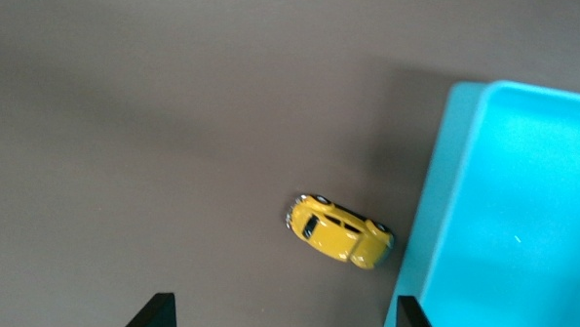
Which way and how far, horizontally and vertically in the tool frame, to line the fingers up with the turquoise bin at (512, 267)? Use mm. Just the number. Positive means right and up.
[228, -78]

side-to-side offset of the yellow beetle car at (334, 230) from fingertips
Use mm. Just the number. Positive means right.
33

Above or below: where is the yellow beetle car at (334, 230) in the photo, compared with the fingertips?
above

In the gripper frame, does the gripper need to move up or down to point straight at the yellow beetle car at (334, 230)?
down

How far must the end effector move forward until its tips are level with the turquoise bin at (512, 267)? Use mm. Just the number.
233

